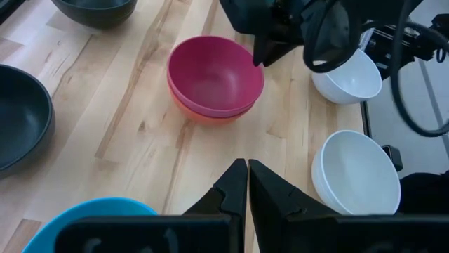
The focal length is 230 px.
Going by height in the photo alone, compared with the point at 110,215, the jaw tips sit higher.
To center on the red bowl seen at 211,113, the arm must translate left.
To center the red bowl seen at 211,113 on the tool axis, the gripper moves 3 centimeters to the left and 4 centimeters down.
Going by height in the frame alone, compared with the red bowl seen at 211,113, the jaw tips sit lower.
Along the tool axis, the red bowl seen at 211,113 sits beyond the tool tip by 22 centimeters.
